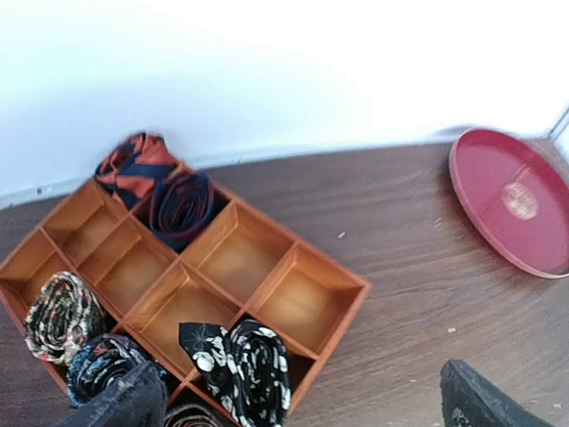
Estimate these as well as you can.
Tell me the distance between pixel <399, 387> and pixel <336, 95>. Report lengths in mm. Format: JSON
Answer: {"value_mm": 377}
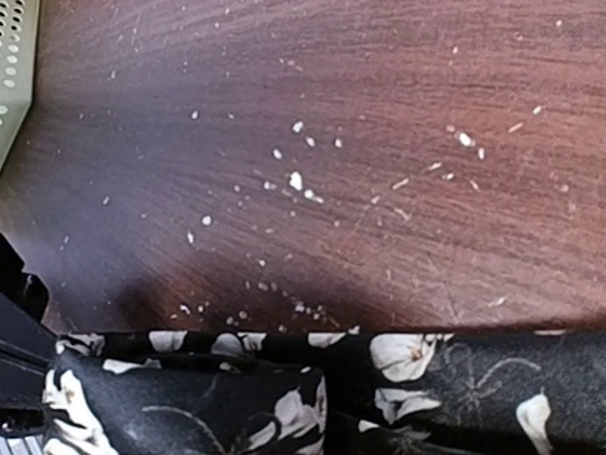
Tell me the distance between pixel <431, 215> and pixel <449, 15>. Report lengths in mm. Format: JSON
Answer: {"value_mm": 47}
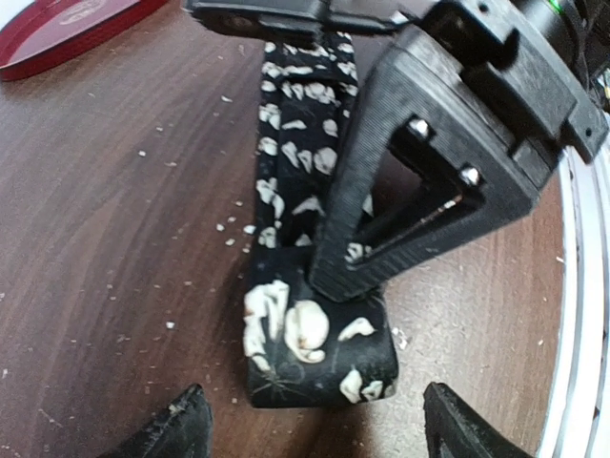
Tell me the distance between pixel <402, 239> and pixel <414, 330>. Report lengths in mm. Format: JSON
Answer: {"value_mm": 60}
